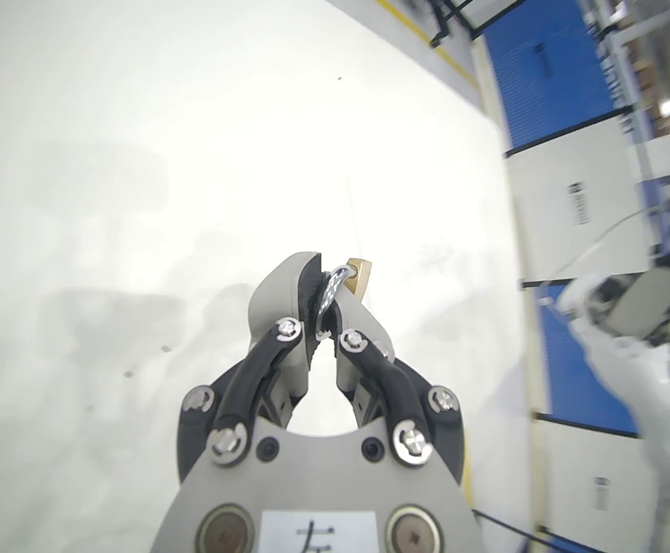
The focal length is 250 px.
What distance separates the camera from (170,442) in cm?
15.3

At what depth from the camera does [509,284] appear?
57.8 cm

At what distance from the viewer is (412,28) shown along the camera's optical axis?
1.747 meters

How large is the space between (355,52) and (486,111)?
3208 mm

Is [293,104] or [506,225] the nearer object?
[293,104]

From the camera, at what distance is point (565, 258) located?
2294mm

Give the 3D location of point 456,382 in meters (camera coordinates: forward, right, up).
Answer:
(0.390, 0.209, -0.169)

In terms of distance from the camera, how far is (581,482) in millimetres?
2337

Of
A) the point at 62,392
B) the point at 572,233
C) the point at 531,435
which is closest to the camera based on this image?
the point at 62,392

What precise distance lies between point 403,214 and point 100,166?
0.952 feet

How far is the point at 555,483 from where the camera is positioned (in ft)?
8.408

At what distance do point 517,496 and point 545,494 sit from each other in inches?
27.94

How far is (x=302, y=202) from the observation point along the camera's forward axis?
22.2 cm

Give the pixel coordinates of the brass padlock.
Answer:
(361, 275)

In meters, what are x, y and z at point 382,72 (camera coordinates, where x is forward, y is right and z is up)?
(0.311, 0.073, 0.262)

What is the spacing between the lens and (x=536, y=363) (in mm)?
2552

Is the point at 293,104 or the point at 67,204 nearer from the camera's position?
the point at 67,204

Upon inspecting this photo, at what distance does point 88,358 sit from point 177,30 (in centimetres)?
22.4
